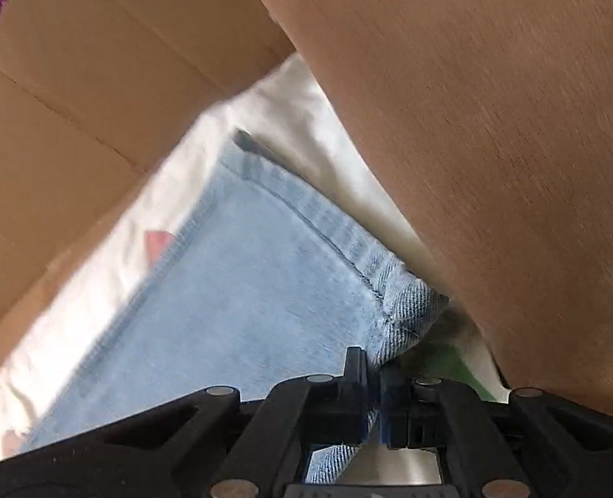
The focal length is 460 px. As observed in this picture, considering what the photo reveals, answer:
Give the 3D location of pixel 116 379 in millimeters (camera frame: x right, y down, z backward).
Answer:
(-122, 81, -267)

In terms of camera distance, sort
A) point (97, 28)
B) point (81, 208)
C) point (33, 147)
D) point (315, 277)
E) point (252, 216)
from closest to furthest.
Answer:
1. point (315, 277)
2. point (252, 216)
3. point (97, 28)
4. point (33, 147)
5. point (81, 208)

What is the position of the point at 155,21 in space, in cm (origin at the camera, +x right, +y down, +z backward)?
(-11.7, -16.5, -29.9)

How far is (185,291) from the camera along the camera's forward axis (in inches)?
10.05

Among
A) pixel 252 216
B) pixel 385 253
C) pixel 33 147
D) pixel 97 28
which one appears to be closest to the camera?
pixel 385 253

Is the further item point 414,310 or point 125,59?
point 125,59

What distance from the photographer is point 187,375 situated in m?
0.226

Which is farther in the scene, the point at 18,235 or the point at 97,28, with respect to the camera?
the point at 18,235

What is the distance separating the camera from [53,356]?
339 mm

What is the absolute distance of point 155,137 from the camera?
1.249 ft

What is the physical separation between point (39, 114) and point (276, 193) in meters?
0.261

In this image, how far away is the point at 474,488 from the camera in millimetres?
52

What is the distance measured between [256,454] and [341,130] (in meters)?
0.187

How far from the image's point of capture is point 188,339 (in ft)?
0.779

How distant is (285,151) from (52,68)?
0.752ft

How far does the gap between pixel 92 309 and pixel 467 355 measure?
11.13 inches

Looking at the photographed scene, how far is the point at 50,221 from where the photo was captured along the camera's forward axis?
0.434m

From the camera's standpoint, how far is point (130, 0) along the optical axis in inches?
11.09

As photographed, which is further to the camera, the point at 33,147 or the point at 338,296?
the point at 33,147

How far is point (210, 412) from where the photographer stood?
78 mm

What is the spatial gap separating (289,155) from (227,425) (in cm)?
18.1

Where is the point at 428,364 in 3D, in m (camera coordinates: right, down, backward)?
(0.041, 0.040, -0.151)

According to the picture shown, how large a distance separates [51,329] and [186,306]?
0.202 metres
